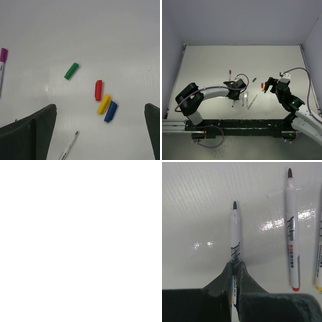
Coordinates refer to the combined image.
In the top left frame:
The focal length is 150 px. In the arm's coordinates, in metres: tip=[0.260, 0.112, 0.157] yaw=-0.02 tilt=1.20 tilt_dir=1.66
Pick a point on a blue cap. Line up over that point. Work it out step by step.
Blue cap: pixel (110, 111)
Spot straight below the gripper: (121, 120)
Error right in the image ≈ -0.019 m
Error up in the image ≈ 0.017 m
Image right, in the arm's axes = (cos(yaw), sin(yaw)) = (cos(-0.02), sin(-0.02)) = (1.000, -0.020)
Image up, in the arm's axes = (-sin(yaw), cos(yaw)) = (0.020, 1.000)
Move = error right × image right + error up × image up = -0.019 × (1.000, -0.020) + 0.017 × (0.020, 1.000) = (-0.019, 0.017) m
Goal = tip + move = (0.260, 0.112) + (-0.019, 0.017) = (0.241, 0.129) m
Distance to move = √((-0.019)² + 0.017²) = 0.025 m
Already lined up (within 0.02 m)? 0.025 ≥ 0.02, so no
